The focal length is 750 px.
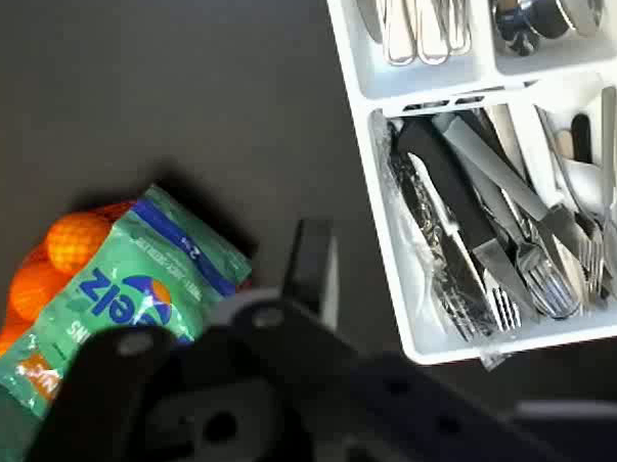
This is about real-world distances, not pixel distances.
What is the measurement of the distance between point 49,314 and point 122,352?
1.542 feet

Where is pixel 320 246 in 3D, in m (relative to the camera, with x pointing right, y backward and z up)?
(0.003, -0.146, -0.003)

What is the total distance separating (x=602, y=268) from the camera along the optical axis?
0.556 meters

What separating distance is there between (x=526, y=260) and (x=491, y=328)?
0.064 m

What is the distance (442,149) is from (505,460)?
457mm

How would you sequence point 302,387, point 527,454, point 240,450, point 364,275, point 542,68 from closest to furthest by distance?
point 527,454
point 302,387
point 240,450
point 542,68
point 364,275

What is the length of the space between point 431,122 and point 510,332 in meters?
0.188

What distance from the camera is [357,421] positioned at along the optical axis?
8.9 centimetres

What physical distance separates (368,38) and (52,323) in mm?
296

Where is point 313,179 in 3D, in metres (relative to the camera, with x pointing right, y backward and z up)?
(0.005, -0.582, 0.040)

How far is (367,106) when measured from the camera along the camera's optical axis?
50.2 cm

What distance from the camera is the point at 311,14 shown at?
521 millimetres

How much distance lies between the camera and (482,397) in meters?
0.671

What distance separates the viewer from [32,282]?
1.949ft

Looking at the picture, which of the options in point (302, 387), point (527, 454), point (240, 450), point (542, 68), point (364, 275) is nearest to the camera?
point (527, 454)

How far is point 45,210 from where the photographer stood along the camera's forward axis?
2.015 ft

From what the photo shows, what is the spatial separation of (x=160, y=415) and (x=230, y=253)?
0.479 meters

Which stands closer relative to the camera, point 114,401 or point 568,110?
point 114,401

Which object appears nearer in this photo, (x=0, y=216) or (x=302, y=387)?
(x=302, y=387)

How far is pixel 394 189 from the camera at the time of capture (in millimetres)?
539

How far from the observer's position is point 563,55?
1.599 feet

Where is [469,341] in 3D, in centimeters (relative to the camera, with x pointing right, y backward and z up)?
(12.8, -58.9, -8.8)

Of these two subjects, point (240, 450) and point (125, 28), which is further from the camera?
point (125, 28)
